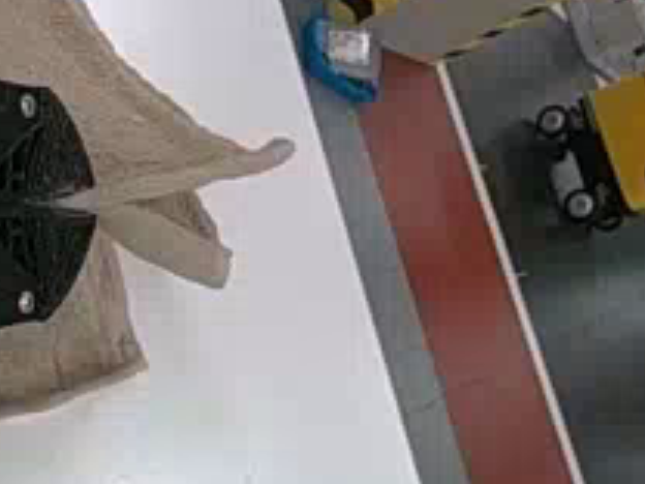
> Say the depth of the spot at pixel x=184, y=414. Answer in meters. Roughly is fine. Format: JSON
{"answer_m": 0.34}
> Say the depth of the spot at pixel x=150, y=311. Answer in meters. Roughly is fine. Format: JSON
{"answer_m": 0.35}
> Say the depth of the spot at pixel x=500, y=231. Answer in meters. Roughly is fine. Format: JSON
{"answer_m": 3.13}
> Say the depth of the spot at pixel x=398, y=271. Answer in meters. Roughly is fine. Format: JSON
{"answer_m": 2.28}
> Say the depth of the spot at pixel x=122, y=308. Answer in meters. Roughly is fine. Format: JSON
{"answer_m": 0.33}
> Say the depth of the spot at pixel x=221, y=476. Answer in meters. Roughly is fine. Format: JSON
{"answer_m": 0.35}
